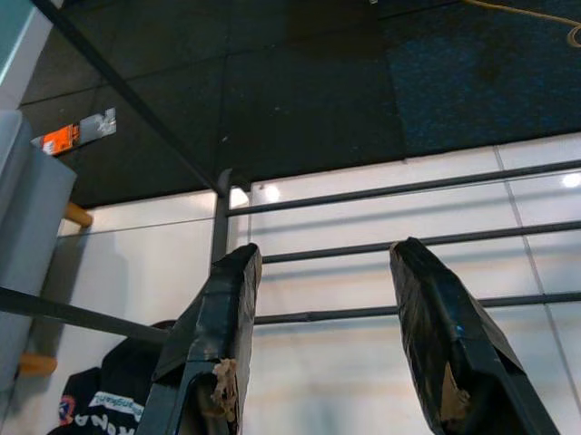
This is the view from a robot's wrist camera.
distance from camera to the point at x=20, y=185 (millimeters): 647
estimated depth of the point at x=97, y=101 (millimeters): 1045
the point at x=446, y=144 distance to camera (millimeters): 728
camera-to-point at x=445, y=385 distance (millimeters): 71
